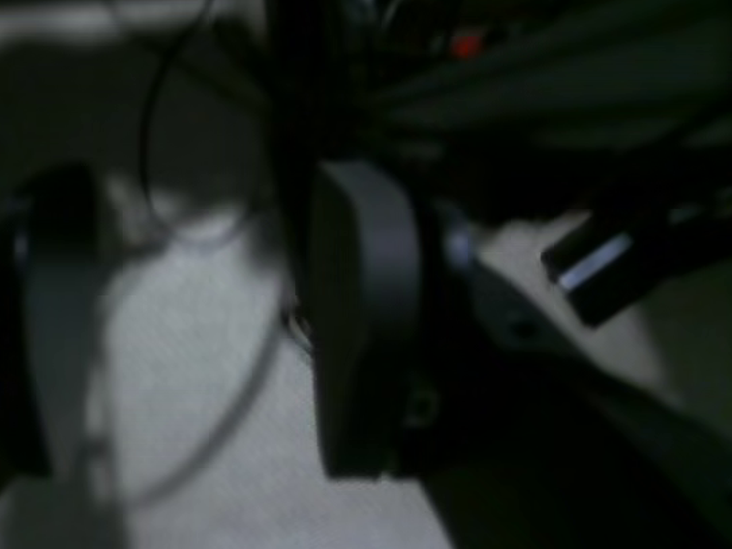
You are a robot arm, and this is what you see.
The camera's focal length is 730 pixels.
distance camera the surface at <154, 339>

270 mm.

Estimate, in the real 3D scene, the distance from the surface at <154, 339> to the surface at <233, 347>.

31 mm.

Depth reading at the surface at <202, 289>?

271 mm.

